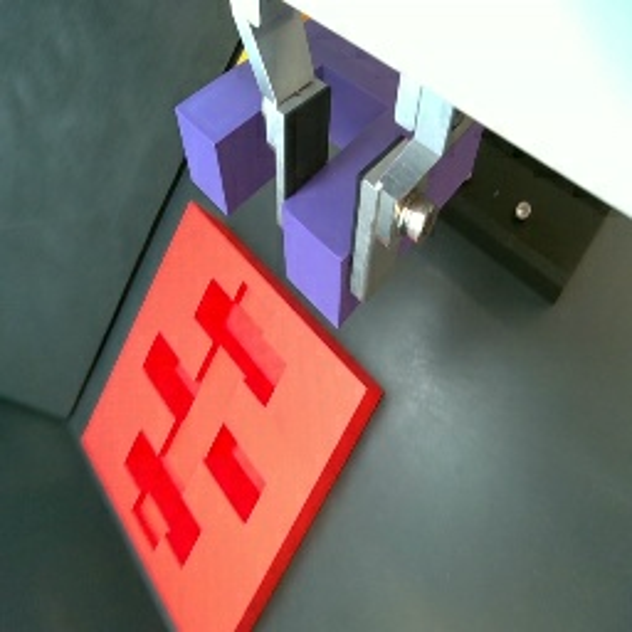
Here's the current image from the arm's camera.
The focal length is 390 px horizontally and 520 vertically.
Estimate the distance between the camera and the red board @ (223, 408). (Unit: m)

0.353 meters

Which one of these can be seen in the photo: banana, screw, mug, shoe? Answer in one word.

Screw

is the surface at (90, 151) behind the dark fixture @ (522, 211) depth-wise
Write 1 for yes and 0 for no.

1

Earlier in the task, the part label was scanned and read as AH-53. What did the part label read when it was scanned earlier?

The part label read AH-53.

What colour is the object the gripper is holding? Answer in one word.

Purple

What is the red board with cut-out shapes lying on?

The red board is lying on a dark grey surface.

